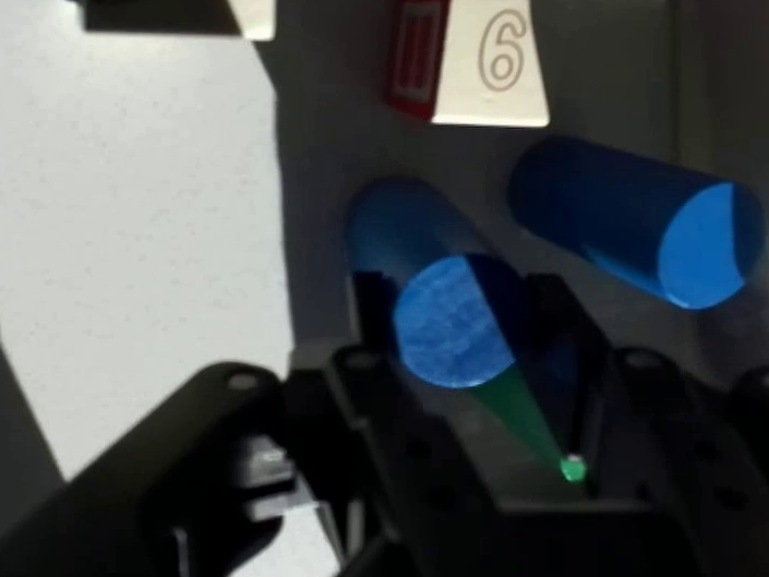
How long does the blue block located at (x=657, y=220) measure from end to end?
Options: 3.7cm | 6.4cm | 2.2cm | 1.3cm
6.4cm
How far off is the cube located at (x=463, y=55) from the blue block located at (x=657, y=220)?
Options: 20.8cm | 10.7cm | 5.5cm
5.5cm
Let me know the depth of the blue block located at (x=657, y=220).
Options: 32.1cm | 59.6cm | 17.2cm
17.2cm
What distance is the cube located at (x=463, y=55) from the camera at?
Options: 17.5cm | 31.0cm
17.5cm
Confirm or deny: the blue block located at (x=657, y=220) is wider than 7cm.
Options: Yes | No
No
